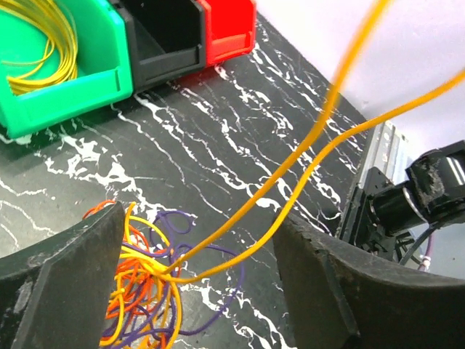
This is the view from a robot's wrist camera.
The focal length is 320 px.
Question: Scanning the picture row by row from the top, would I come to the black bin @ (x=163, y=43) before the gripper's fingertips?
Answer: yes

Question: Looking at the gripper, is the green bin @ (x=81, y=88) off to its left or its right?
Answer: left

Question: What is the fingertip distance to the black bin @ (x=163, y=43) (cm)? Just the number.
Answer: 31.4

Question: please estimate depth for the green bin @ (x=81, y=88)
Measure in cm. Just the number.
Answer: 26.3

